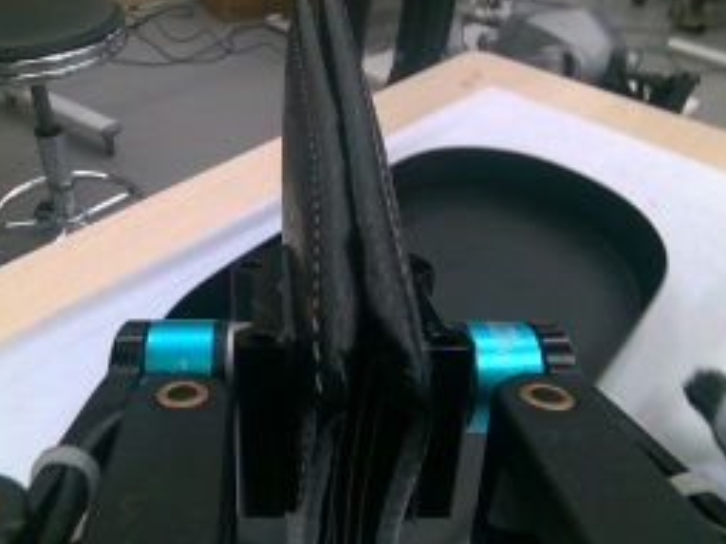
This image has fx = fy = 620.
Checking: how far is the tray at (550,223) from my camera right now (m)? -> 0.387 m, roughly.
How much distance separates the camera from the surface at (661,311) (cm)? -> Somewhere near 34.7 cm.
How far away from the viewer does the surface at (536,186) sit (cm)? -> Estimated at 38.8 cm.
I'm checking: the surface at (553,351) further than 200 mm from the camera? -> no
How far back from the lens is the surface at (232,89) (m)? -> 1.969 m, roughly.
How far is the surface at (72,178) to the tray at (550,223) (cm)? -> Close to 99.2 cm.
